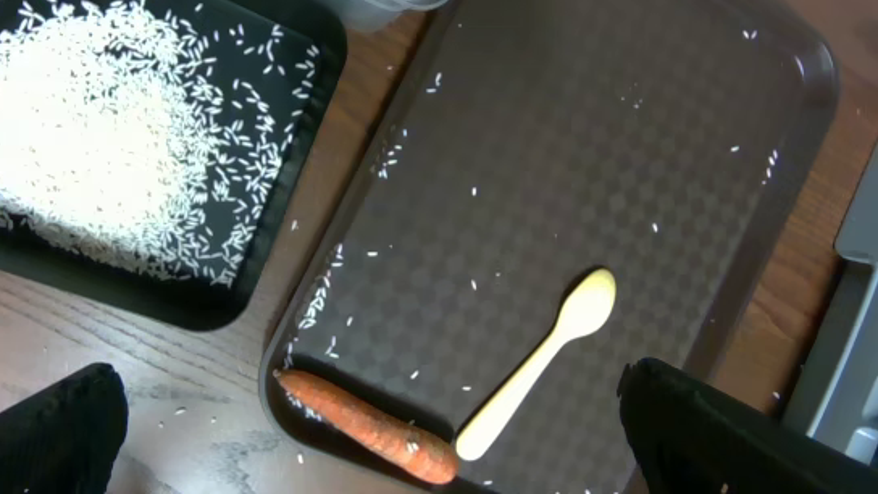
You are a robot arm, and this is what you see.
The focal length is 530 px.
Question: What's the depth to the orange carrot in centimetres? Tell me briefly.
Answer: Roughly 32.5 cm.

